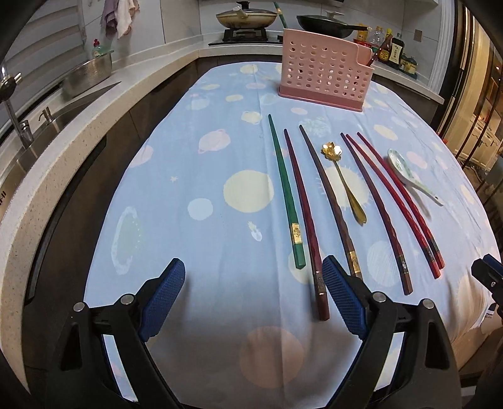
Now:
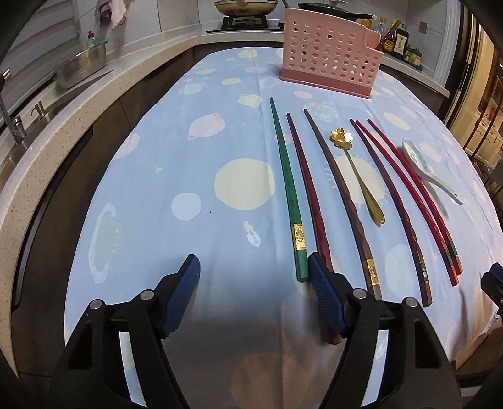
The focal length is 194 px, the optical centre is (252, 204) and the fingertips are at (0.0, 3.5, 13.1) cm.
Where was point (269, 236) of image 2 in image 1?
[269, 233]
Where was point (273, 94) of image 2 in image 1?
[272, 111]
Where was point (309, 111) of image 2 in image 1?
[304, 126]
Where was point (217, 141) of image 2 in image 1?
[223, 155]
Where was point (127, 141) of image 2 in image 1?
[141, 152]
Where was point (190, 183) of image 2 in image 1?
[201, 191]
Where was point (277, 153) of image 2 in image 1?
[275, 166]
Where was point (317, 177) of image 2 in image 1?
[308, 185]
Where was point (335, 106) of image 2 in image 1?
[328, 121]
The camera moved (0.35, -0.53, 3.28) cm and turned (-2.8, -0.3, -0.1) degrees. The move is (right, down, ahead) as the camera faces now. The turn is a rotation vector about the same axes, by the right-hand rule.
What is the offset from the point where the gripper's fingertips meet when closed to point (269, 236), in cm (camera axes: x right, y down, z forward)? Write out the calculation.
Match in image 1: (269, 233)
Lens distortion: small
Corrected for the turn = (269, 233) rotated by (2.8, 0.3, 0.1) degrees = (270, 223)
Disparity in y = 223 - 236 = -13 px
Pixels from centre = 223 - 204 = 19 px
Depth = (focal length * move down - pixels from centre * move ahead) / disparity = (194 * (-0.53) - 19 * 3.28) / (-13) = (-102.82 - 62.32) / (-13) = -165.14 / (-13) = 12.7 cm
Right of the camera = (x - centre x) * depth / focal length = (269 - 252) * 12.7 / 194 = 1.1 cm
Down from the camera = (y - centre y) * depth / focal length = (236 - 204) * 12.7 / 194 = 2.1 cm
From the fingertips = (right, down, depth) - fingertips = (1.1, 2.1, 12.7) - (0.0, 3.5, 13.1) = (1.1, -1.4, -0.4) cm
Would the fingertips close on that exact spot? maybe
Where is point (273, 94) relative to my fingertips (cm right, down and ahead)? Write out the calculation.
Match in image 1: (272, 111)
Lens distortion: too large to triangulate
Depth by eye ~ 25.6 cm
Right of the camera ~ 3.2 cm
Down from the camera ~ -16.5 cm
From the fingertips = (right, down, depth) - fingertips = (3.2, -16.5, 25.6) - (0.0, 3.5, 13.1) = (3.2, -20.0, 12.5) cm
Would the fingertips close on that exact spot? no
